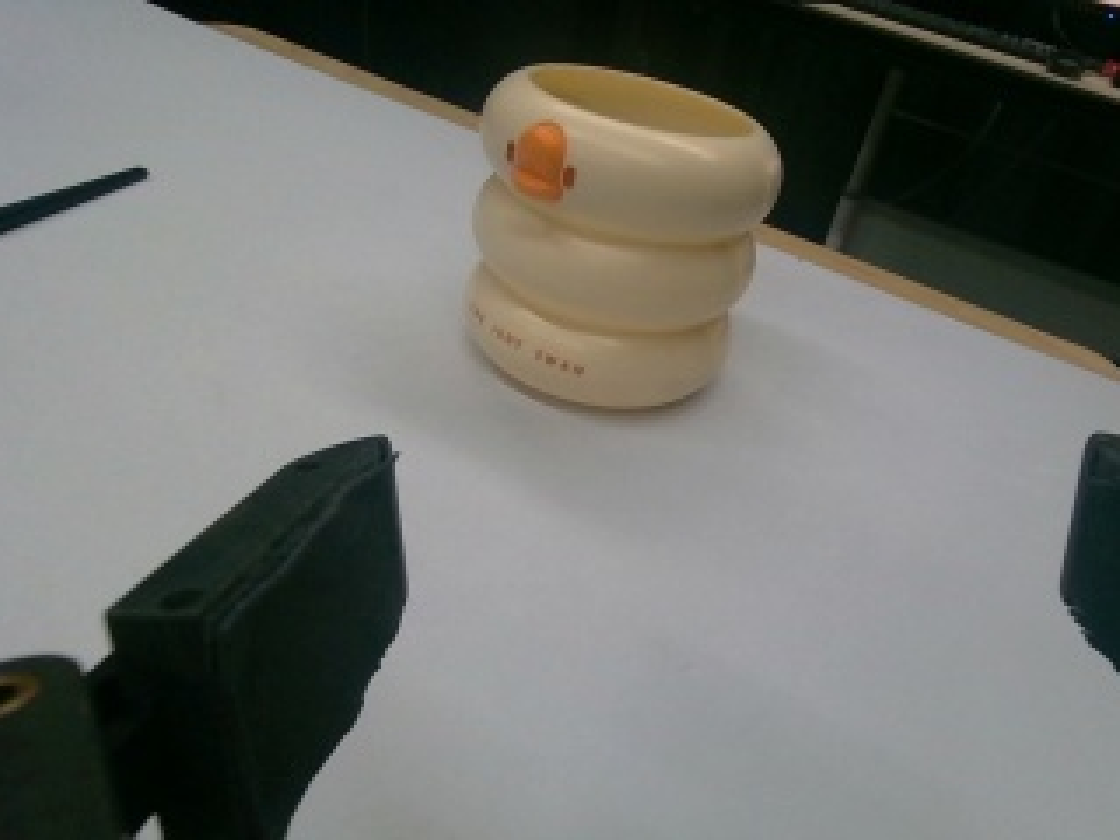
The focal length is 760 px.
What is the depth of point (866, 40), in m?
1.067
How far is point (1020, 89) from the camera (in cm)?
101.4
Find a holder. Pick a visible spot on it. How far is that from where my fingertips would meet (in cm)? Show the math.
Where the fingertips would meet: pixel (723, 464), depth ≈ 11.2 cm
Holder: pixel (621, 229), depth ≈ 23.3 cm
Ahead = object depth − fingertip depth = 23.3 − 11.2 = 12.1 cm
Right of the fingertips ≈ -2.2 cm
Down from the fingertips ≈ -6.5 cm
Distance = √(ahead² + right² + down²) = √(12.1² + (-2.2)² + (-6.5)²) = 13.9 cm
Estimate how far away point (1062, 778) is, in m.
0.192
